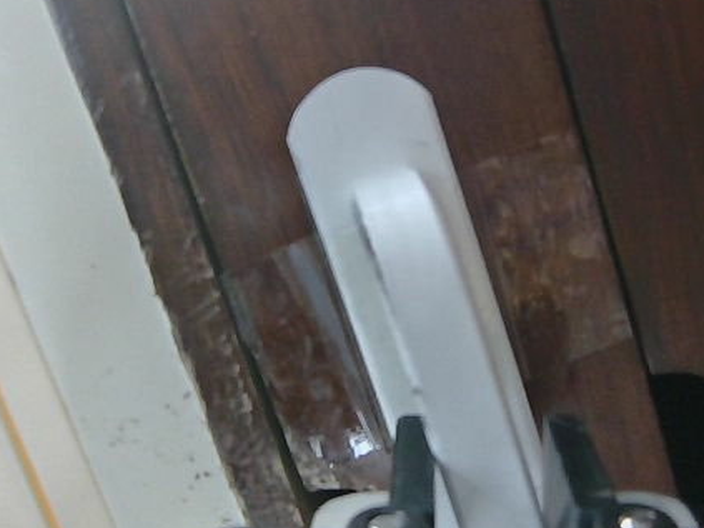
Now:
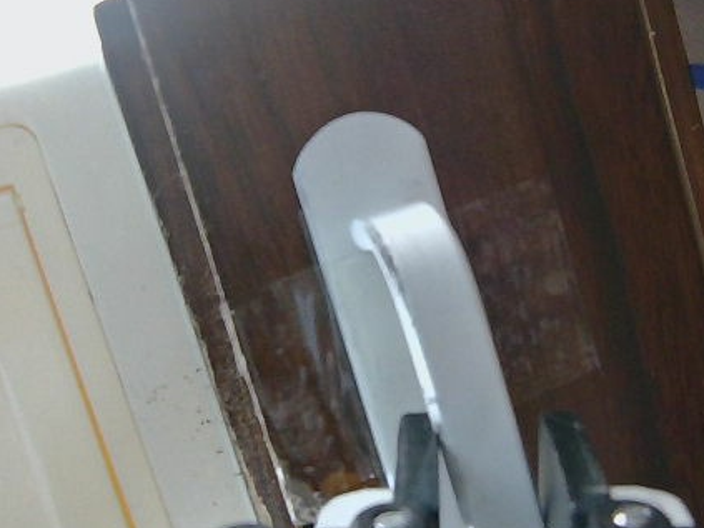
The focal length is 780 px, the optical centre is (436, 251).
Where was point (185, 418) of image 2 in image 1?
[170, 469]
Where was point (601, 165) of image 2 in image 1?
out of view
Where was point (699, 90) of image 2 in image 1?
out of view
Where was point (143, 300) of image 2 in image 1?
[94, 286]
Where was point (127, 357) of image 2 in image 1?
[74, 375]
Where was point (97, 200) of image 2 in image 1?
[9, 124]
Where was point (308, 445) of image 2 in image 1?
moved
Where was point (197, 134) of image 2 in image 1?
moved
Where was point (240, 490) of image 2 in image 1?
out of view
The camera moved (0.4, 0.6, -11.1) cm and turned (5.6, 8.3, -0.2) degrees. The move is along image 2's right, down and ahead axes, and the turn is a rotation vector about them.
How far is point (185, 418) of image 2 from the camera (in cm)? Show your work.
Match in image 1: (170, 469)
Lens distortion: small
Without the rotation = (170, 469) rotated by (-5.6, -8.3, 0.2) degrees = (23, 570)
Disparity in x = 23 - 185 = -162 px
Pixels from centre = 23 - 436 = -413 px
Depth = (focal length × move right - pixels from centre × move ahead) / disparity = (780 × 0.4 - (-413) × (-11.1)) / (-162) = (312 - 4584.3) / (-162) = -4272.3 / (-162) = 26.4 cm
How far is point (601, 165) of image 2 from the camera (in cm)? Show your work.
Match in image 1: out of view, so can't triangulate
Depth by eye ≈ 29.1 cm
